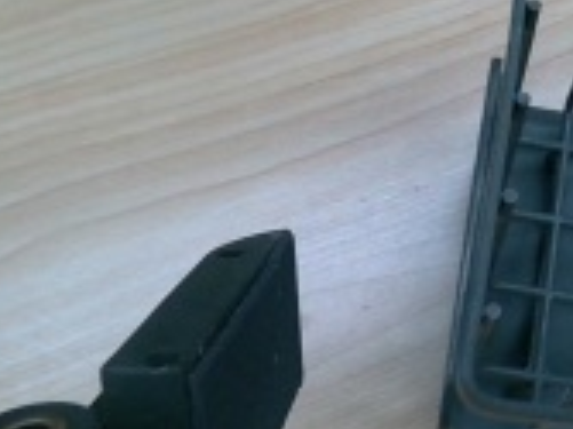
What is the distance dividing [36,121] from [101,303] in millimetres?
65

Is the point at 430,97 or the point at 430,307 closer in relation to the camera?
the point at 430,307

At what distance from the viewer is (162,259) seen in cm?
23.5

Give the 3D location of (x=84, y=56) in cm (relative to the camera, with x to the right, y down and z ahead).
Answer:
(-6.3, -5.1, 26.4)

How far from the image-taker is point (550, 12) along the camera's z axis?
9.74 inches

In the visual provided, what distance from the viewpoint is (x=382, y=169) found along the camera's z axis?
23.6 cm

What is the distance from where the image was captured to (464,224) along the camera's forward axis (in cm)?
22.5

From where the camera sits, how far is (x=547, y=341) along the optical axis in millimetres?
189

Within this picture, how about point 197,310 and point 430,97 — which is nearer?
point 197,310

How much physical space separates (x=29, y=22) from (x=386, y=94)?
0.120m

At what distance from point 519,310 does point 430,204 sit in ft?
0.162

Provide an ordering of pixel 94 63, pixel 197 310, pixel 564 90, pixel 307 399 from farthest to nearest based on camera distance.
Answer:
pixel 94 63 → pixel 564 90 → pixel 307 399 → pixel 197 310

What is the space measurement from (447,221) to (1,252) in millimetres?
133

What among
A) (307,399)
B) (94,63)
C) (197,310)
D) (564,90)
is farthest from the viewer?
(94,63)

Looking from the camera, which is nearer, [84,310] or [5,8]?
[84,310]

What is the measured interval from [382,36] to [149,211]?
0.311 feet

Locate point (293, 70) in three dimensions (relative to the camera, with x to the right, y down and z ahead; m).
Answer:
(0.003, -0.047, 0.253)

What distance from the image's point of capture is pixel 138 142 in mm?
250

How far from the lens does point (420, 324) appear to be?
0.710 ft

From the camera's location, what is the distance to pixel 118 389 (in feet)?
0.246

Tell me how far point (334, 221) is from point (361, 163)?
21 millimetres

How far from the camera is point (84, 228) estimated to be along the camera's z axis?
24.2 cm

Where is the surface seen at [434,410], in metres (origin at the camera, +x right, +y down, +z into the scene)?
(0.042, 0.056, 0.207)
